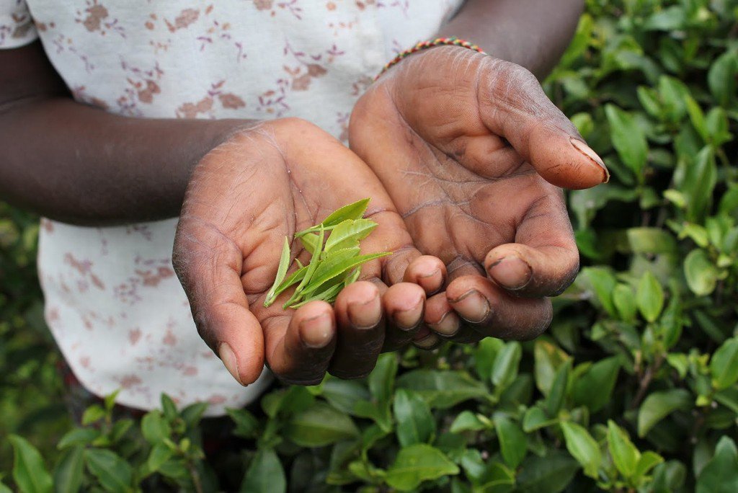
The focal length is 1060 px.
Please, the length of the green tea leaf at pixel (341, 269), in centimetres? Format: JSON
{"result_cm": 4.9}

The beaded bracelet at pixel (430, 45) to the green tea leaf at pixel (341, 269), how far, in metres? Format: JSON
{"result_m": 0.141}

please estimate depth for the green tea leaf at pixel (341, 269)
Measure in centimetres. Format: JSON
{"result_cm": 53.4}

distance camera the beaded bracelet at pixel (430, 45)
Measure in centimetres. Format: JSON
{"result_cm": 58.5}

